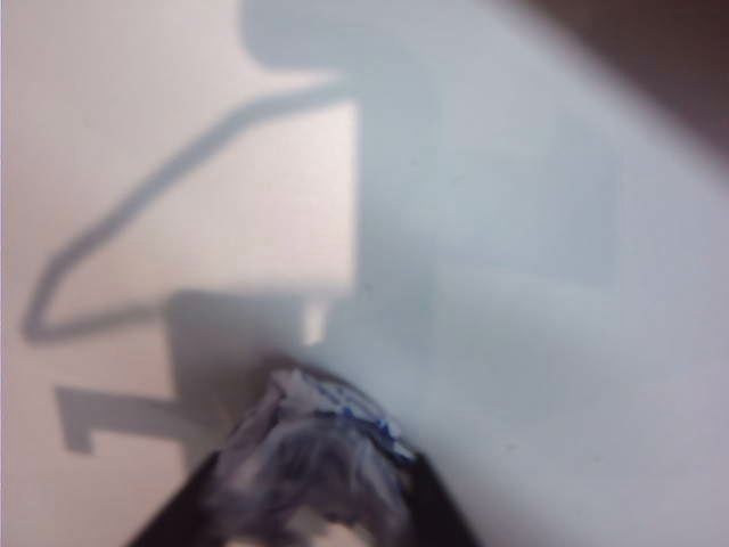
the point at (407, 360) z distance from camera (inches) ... 4.0
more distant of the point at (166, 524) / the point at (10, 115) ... point at (10, 115)
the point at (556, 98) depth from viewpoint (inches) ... 3.2
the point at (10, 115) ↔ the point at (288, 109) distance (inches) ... 2.2
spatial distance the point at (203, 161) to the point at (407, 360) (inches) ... 2.1
